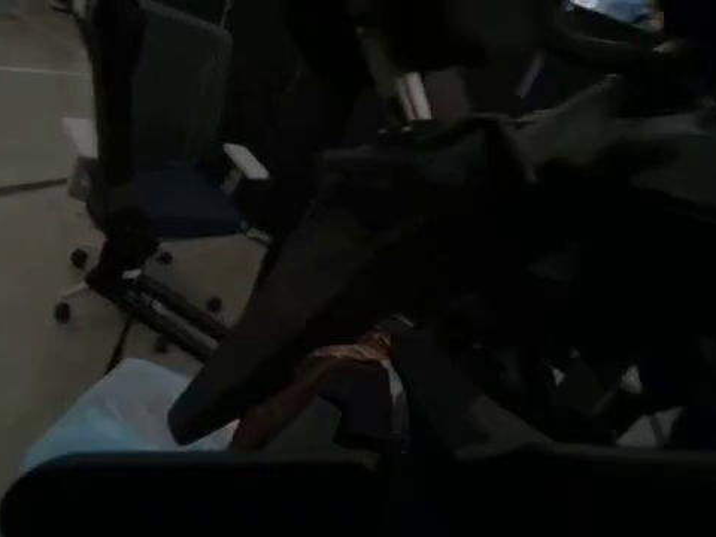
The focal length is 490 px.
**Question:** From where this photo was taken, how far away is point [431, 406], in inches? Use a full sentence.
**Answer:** From the viewpoint of this photo, point [431, 406] is 2.8 in away.

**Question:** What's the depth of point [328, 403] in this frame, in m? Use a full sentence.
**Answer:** In this image, the depth of point [328, 403] is roughly 0.071 m.

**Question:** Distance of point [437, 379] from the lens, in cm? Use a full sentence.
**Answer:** Point [437, 379] appears at a camera distance of 7.9 cm.

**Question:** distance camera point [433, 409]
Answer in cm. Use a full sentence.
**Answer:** From where the picture was taken, point [433, 409] is about 6.9 cm away.

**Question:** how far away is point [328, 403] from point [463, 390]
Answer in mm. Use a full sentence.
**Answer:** The distance from point [463, 390] to point [328, 403] is 21 mm.

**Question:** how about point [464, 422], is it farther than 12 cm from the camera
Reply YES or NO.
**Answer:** NO.

